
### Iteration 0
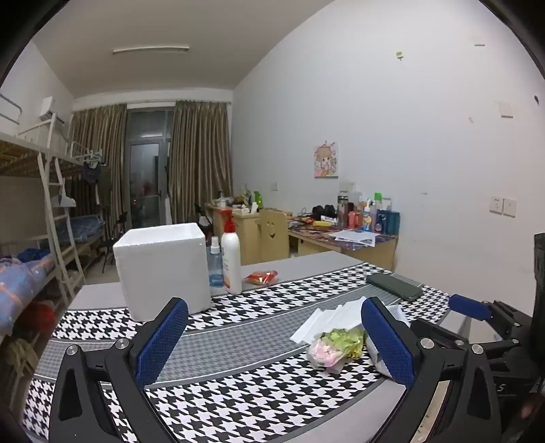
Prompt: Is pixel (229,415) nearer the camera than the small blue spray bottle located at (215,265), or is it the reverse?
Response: The nearer to the camera, of pixel (229,415) and the small blue spray bottle located at (215,265), is pixel (229,415).

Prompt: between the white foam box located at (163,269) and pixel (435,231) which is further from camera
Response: Looking at the white foam box located at (163,269) and pixel (435,231), the one further back is pixel (435,231).

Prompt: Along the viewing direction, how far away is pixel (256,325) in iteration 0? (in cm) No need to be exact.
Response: The distance from the camera to pixel (256,325) in iteration 0 comes out to 37 cm.


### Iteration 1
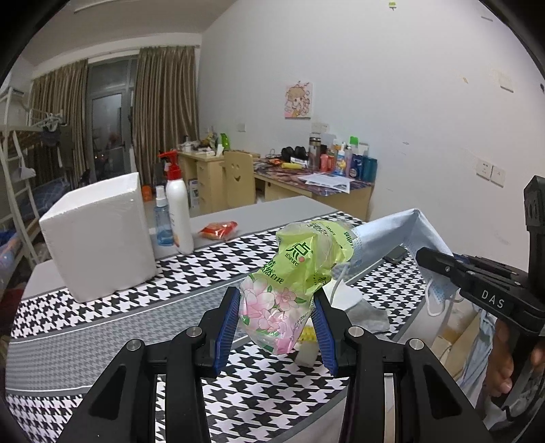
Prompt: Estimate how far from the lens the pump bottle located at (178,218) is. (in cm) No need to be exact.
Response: The z-distance from the camera to the pump bottle located at (178,218) is 35 cm.

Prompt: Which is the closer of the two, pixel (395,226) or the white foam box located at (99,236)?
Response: Of pixel (395,226) and the white foam box located at (99,236), the lower depth value goes to pixel (395,226).

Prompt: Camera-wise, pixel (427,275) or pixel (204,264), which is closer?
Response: Of pixel (427,275) and pixel (204,264), the lower depth value goes to pixel (427,275).


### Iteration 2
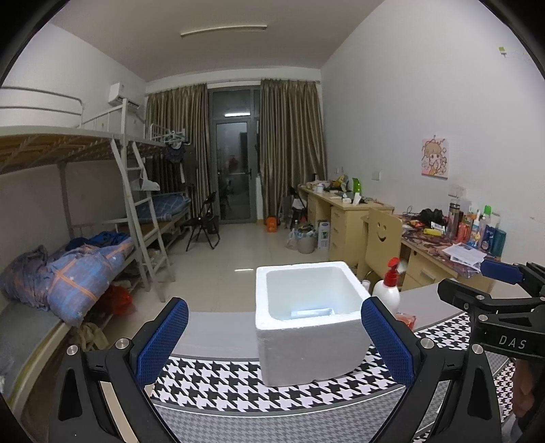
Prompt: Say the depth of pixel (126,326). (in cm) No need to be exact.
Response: From the lens, pixel (126,326) is about 126 cm away.

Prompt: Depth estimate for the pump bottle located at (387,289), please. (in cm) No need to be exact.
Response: The pump bottle located at (387,289) lies at roughly 34 cm from the camera.

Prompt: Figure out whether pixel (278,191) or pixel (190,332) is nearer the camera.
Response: Of pixel (278,191) and pixel (190,332), the one nearer the lens is pixel (190,332).

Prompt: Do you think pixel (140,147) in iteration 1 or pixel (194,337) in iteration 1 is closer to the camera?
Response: Checking pixel (140,147) in iteration 1 against pixel (194,337) in iteration 1, the one with less depth is pixel (194,337) in iteration 1.


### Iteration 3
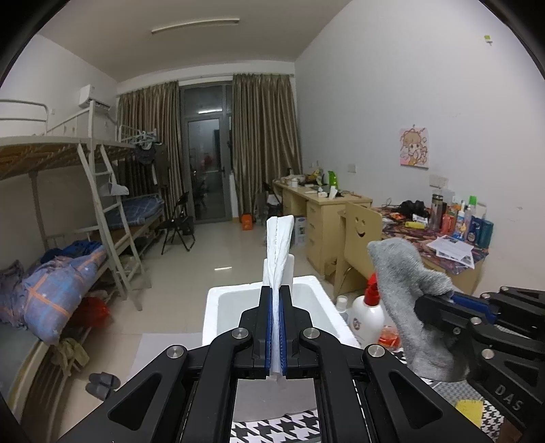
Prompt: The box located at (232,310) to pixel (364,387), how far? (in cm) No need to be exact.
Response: Pixel (364,387) lies at a distance from the box located at (232,310) of about 29 cm.

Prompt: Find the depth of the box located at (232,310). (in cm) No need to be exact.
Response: The box located at (232,310) lies at roughly 32 cm from the camera.

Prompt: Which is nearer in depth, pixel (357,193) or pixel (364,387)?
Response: Of pixel (364,387) and pixel (357,193), the one nearer the lens is pixel (364,387).


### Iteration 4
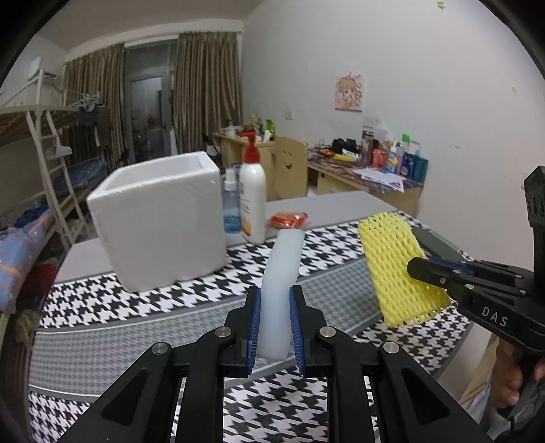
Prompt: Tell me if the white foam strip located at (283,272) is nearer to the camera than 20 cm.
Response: Yes

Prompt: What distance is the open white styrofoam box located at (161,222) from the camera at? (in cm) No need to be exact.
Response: The depth of the open white styrofoam box located at (161,222) is 23 cm.

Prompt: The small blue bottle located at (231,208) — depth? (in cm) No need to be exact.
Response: The small blue bottle located at (231,208) appears at a camera distance of 40 cm.

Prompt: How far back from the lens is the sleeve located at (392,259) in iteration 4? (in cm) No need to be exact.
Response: From where the picture was taken, the sleeve located at (392,259) in iteration 4 is about 17 cm away.

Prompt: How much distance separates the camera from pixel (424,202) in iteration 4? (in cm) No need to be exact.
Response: The distance from the camera to pixel (424,202) in iteration 4 is 101 cm.


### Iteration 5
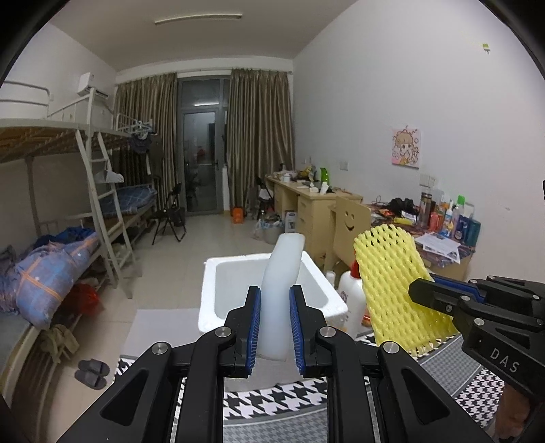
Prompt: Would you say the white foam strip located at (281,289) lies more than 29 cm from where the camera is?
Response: No

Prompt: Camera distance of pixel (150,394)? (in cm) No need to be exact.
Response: Along the camera's viewing axis, pixel (150,394) is 4 cm out.

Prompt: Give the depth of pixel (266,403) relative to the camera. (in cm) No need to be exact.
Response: In camera coordinates, pixel (266,403) has a depth of 25 cm.

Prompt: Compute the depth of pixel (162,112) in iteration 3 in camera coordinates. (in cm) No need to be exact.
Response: Pixel (162,112) in iteration 3 is at a depth of 276 cm.

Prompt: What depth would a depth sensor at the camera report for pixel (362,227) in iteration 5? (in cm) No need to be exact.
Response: The z-distance from the camera to pixel (362,227) in iteration 5 is 110 cm.

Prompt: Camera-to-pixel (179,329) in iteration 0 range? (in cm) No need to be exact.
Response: In camera coordinates, pixel (179,329) in iteration 0 has a depth of 9 cm.

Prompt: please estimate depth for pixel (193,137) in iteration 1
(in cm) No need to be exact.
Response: From the lens, pixel (193,137) in iteration 1 is about 325 cm away.

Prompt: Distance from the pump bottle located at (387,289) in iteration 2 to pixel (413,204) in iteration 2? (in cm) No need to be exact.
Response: As the crow flies, pixel (413,204) in iteration 2 to the pump bottle located at (387,289) in iteration 2 is 162 cm.

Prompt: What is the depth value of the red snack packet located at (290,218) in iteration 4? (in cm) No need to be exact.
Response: The z-distance from the camera to the red snack packet located at (290,218) in iteration 4 is 43 cm.

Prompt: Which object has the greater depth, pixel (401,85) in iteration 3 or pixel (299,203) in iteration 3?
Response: Given pixel (401,85) in iteration 3 and pixel (299,203) in iteration 3, the farther one from the lens is pixel (299,203) in iteration 3.

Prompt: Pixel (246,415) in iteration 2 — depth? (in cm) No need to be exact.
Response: The image puts pixel (246,415) in iteration 2 at a depth of 24 cm.

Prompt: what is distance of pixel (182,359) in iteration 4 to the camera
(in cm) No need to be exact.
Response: The range from the camera to pixel (182,359) in iteration 4 is 7 cm.

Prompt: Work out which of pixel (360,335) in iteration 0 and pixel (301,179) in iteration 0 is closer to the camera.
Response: Between pixel (360,335) in iteration 0 and pixel (301,179) in iteration 0, the one that comes first in depth is pixel (360,335) in iteration 0.

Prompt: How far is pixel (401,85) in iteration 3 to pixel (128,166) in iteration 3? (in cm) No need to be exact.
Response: The distance of pixel (401,85) in iteration 3 from pixel (128,166) in iteration 3 is about 401 cm.

